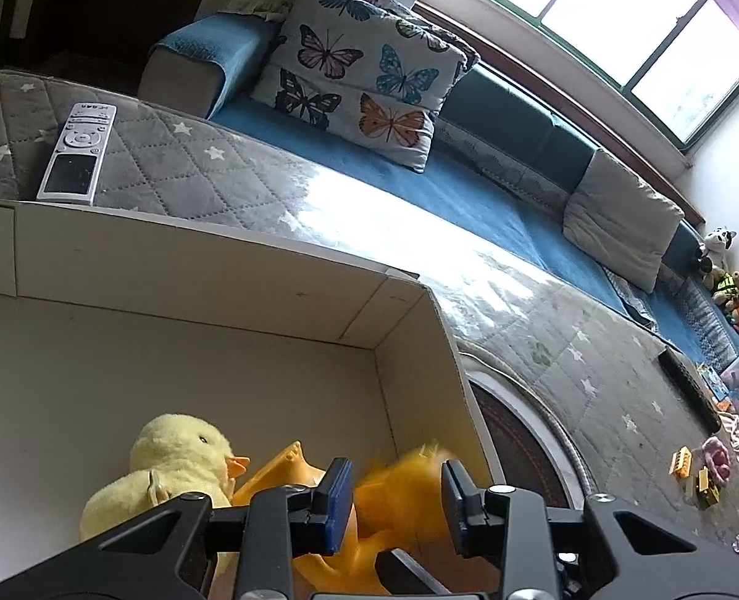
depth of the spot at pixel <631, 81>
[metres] 2.193 metres.
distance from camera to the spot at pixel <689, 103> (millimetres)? 2228 millimetres.
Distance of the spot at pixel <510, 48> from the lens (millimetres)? 2037 millimetres.
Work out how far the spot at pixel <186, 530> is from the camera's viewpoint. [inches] 2.9 inches.
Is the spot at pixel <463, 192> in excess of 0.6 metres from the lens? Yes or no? Yes.
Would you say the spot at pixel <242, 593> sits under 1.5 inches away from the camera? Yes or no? No.
